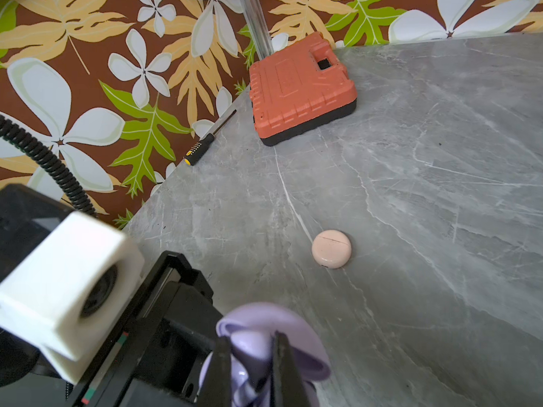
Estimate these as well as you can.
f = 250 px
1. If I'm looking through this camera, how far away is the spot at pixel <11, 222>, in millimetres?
Its depth is about 67 mm.
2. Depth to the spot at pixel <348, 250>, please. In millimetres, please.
About 335 mm.
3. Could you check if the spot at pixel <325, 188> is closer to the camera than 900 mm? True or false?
true
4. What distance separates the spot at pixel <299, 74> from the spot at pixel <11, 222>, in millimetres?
roughly 556 mm
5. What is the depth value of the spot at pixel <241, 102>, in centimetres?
68.0 cm from the camera.
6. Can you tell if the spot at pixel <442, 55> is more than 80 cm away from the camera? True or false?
false
